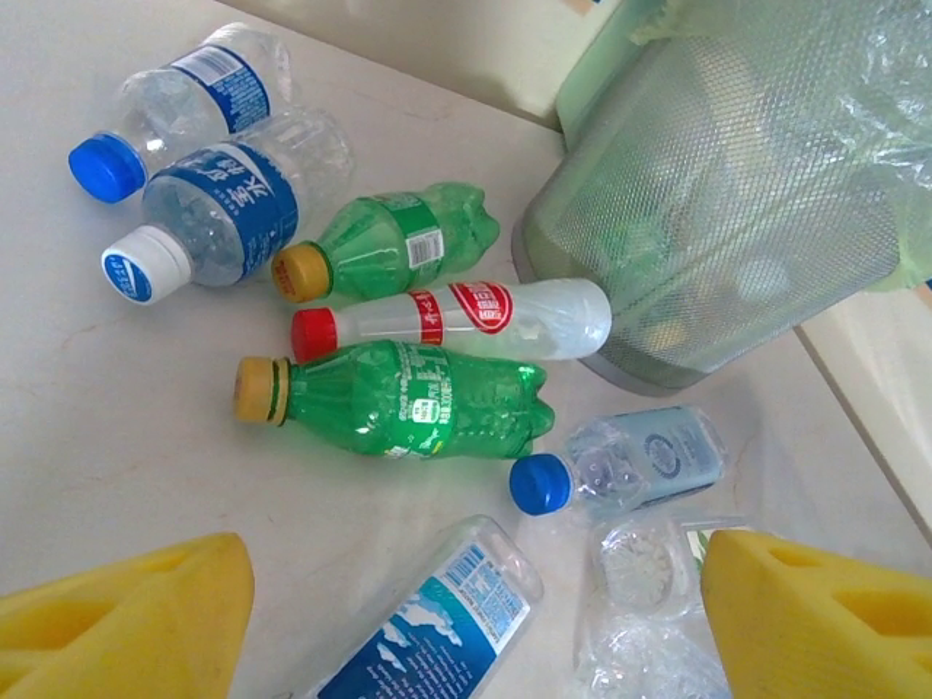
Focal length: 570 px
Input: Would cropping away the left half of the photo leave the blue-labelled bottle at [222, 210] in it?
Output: no
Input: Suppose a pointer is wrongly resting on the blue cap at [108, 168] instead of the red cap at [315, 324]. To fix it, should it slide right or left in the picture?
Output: right
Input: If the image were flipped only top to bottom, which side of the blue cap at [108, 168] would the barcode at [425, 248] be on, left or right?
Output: right
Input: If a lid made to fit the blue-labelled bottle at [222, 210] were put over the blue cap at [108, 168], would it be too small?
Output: no
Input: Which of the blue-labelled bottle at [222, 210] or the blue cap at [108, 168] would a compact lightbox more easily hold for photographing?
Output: the blue cap
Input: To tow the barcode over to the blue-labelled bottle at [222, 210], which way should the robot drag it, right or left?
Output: left
